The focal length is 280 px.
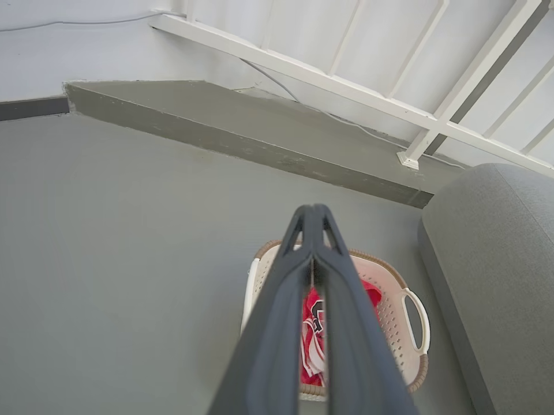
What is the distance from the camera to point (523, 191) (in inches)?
19.54

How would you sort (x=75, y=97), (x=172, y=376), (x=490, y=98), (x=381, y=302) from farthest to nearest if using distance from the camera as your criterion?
(x=490, y=98) → (x=75, y=97) → (x=381, y=302) → (x=172, y=376)

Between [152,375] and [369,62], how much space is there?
1045 millimetres

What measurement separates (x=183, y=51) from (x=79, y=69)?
0.841 ft

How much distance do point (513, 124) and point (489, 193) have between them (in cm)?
60.5

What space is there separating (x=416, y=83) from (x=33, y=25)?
1.083m

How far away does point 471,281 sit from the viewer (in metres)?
0.512

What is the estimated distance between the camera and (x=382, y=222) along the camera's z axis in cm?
80.2

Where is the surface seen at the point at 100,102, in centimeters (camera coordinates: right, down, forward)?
(-42.7, -25.4, 69.7)

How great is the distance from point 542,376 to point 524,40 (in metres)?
0.993

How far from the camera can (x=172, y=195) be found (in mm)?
644

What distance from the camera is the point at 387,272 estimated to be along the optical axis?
0.509m

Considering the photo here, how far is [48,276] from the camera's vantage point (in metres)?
0.465

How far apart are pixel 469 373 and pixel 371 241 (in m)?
0.349

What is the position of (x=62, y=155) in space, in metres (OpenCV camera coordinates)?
(-0.458, -0.111, 0.624)

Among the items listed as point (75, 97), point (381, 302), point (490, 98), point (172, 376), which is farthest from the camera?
point (490, 98)

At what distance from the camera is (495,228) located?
19.48 inches

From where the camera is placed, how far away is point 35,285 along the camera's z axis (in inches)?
17.75

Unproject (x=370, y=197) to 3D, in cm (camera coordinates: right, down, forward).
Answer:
(29.5, -3.0, 86.5)

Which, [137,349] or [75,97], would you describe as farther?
[75,97]

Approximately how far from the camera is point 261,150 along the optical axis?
77.5 centimetres

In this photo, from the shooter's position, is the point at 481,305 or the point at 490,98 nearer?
the point at 481,305
